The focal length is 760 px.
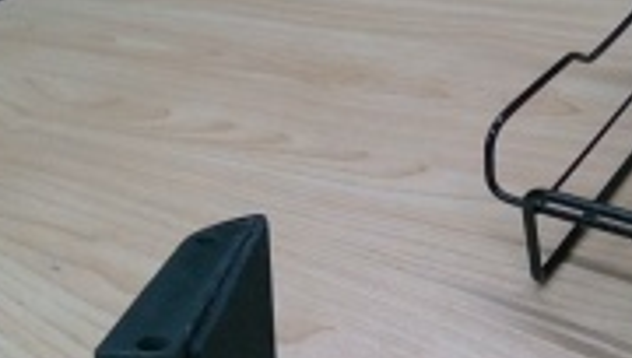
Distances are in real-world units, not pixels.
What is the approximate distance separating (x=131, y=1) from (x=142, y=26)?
52 mm

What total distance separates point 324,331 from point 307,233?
5.8 centimetres

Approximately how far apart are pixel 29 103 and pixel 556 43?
1.034 feet

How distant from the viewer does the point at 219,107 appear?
42.9 cm

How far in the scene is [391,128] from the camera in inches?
14.62

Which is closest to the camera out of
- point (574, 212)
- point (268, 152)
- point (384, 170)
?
point (574, 212)

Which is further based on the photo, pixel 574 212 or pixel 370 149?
pixel 370 149

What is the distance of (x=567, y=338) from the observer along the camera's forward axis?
0.242 meters

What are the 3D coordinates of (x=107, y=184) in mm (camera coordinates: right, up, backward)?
(-102, -4, -395)

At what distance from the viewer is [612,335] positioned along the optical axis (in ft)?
0.779

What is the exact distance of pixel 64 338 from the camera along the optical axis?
1.012ft

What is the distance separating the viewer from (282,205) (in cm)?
34.3

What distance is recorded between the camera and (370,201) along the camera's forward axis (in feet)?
1.076

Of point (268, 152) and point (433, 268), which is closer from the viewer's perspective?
point (433, 268)

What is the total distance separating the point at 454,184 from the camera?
0.324 meters

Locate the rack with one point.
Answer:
[598, 205]

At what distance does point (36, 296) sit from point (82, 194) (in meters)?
0.071

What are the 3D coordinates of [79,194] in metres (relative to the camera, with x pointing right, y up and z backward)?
(-0.115, -0.009, -0.393)
